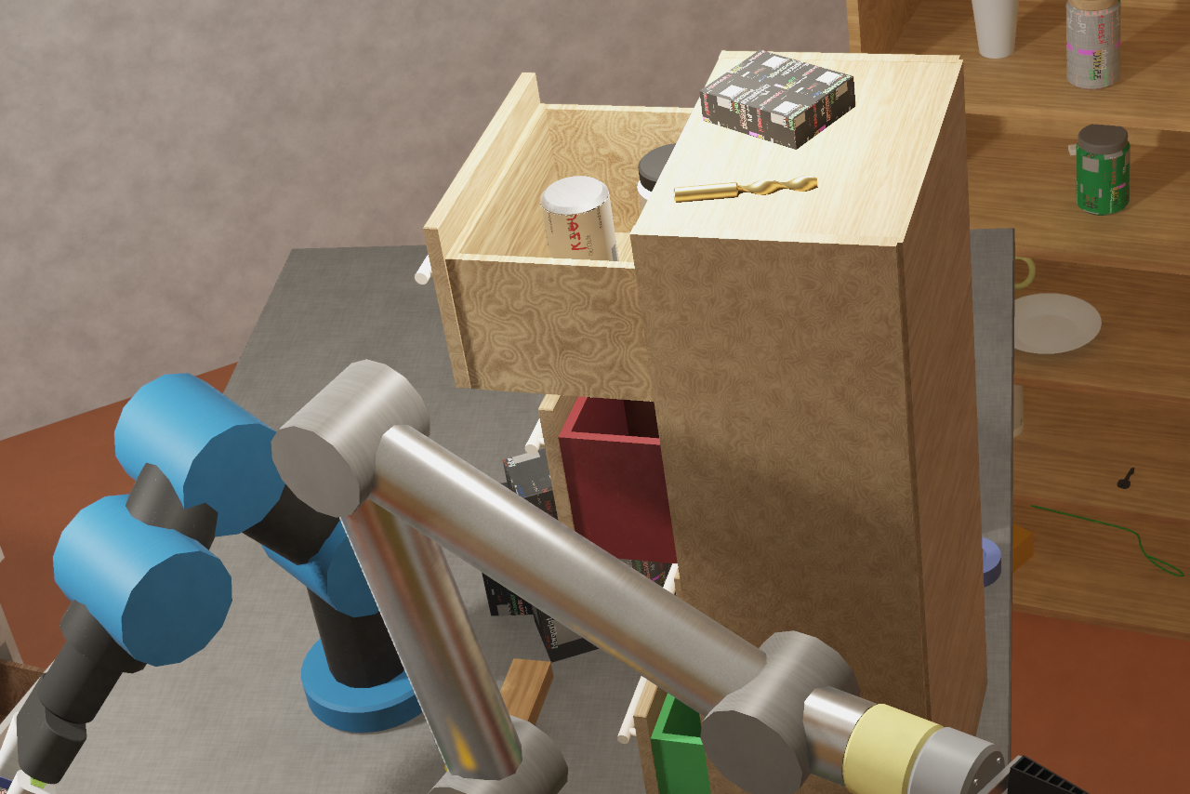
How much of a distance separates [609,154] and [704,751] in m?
0.519

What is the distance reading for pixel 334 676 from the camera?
218.7cm

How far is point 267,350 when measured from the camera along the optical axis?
2741mm

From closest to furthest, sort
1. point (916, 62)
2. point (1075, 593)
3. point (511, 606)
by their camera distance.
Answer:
point (916, 62), point (511, 606), point (1075, 593)

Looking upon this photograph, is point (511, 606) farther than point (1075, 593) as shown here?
No

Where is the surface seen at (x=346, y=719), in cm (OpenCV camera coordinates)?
(-24.2, 31.3, 215.9)

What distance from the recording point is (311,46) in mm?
4127

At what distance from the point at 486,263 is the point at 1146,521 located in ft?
6.298

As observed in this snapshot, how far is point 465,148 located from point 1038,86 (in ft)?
5.202

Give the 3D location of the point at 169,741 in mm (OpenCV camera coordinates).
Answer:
(-421, 341, 2198)

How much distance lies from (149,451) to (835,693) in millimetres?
677

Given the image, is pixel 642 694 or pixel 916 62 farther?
pixel 642 694

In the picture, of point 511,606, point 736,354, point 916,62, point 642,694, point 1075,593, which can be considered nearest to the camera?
point 736,354

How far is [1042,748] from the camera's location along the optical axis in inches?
129.69

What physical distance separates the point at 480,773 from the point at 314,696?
0.412 metres

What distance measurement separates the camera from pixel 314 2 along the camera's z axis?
408.3 centimetres

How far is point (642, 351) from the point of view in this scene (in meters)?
1.669

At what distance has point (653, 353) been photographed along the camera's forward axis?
1.642 m

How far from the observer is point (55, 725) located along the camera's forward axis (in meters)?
1.901

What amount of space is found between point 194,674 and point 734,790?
647 millimetres

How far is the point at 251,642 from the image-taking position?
2.302m

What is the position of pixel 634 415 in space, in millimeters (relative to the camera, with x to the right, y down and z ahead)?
(33, 15, 1835)
